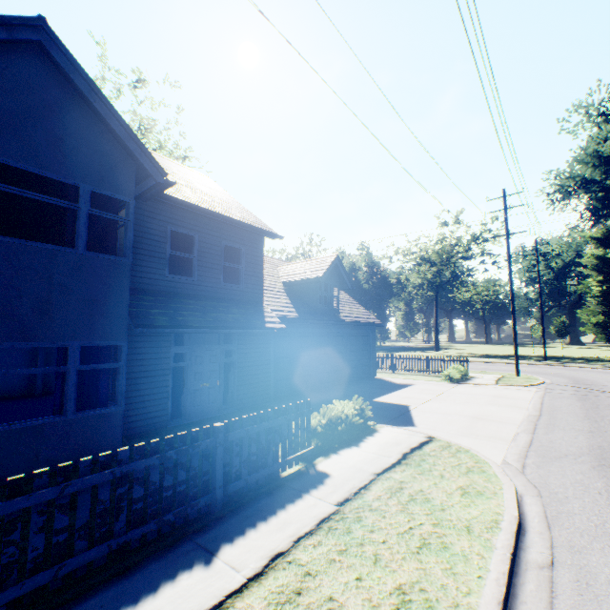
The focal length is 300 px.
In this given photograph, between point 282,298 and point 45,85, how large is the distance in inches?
406

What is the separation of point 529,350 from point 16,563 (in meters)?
63.2

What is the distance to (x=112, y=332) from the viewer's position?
7074mm

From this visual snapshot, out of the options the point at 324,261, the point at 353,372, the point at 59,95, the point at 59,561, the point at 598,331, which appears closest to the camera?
the point at 59,561

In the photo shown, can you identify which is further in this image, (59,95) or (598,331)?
(598,331)

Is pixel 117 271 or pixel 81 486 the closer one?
pixel 81 486

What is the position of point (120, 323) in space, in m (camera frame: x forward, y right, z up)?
(7.21, -4.36, -0.44)

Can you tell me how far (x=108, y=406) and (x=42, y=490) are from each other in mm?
4541

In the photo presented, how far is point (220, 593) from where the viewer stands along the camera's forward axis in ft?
10.0

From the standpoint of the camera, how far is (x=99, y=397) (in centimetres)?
710

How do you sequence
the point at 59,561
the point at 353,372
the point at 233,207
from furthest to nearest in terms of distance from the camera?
the point at 353,372
the point at 233,207
the point at 59,561

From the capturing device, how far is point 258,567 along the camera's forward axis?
3.40m

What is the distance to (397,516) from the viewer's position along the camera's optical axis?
434cm

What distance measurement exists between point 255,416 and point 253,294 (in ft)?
23.3

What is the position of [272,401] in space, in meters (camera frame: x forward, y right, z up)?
(12.39, -1.34, -3.93)

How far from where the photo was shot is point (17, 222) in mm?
10836

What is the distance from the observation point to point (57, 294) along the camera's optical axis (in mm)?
6328

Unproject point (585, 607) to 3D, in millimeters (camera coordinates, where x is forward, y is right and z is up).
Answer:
(3000, 2761, -2977)

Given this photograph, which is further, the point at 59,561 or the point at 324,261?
the point at 324,261

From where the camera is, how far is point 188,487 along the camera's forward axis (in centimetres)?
541

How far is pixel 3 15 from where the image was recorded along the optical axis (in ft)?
18.1

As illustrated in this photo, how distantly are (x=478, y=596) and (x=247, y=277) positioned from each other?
10.4m

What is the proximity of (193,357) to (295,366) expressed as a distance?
5.18 metres
